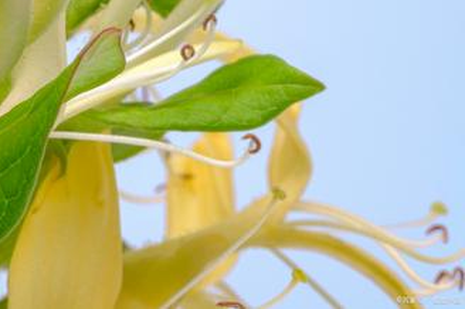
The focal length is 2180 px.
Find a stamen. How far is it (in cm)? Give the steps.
Location: (156, 146)
Opposite edges: (53, 132), (247, 159)
Apparent size = sqrt((247 - 53)^2 + (159 - 132)^2) = 196 px
Physical size: about 2.2 cm
Depth = focal length * physical size / apparent size = 2180 * 2.2 / 196 = 24.5 cm
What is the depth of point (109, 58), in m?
0.226
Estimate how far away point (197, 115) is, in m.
0.242
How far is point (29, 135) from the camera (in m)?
0.216
